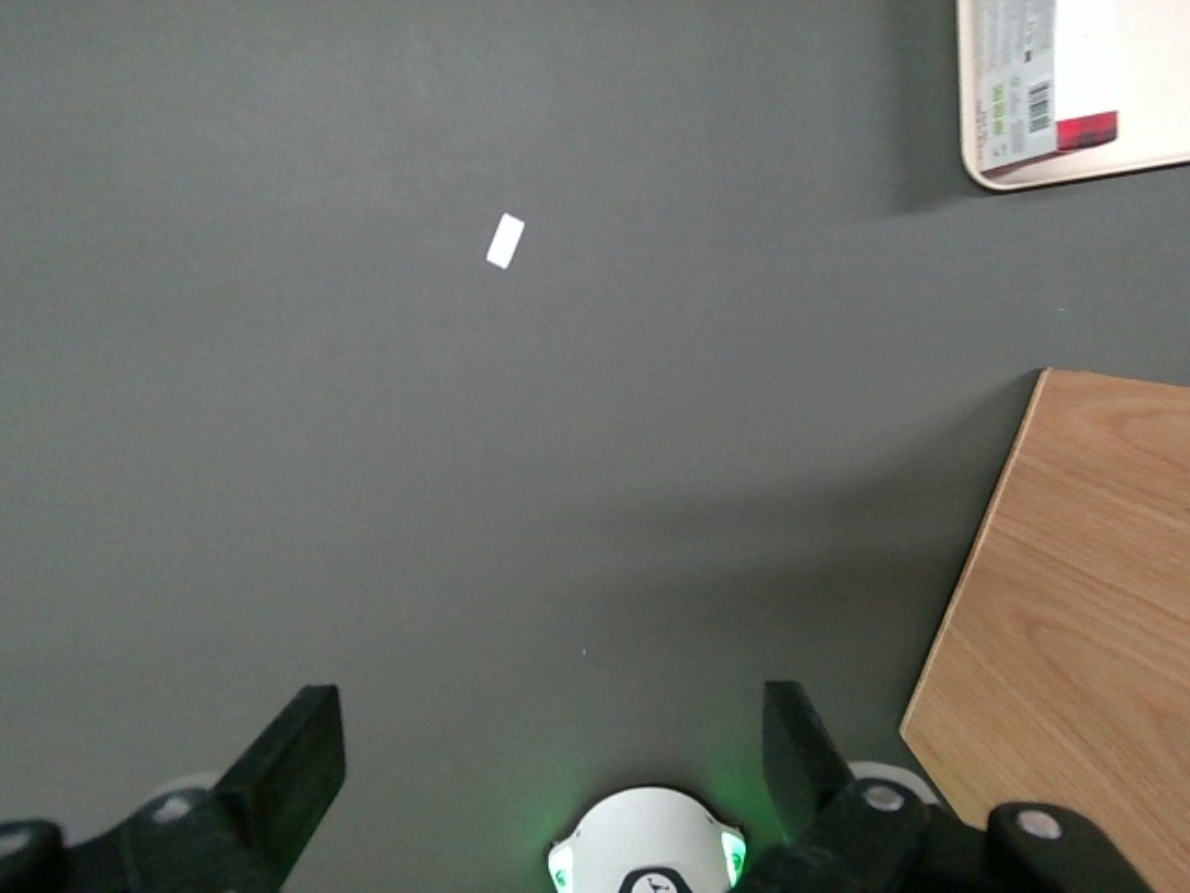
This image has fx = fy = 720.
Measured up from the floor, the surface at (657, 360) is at 0.000 meters.
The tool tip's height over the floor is 0.439 meters.
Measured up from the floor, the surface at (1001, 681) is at 0.111 meters.
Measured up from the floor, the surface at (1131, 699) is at 0.216 meters.
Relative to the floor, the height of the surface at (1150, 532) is 0.178 meters.
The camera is 0.585 meters above the floor.
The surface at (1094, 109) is 0.090 meters above the floor.
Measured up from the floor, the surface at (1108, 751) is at 0.217 meters.
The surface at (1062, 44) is 0.081 meters above the floor.
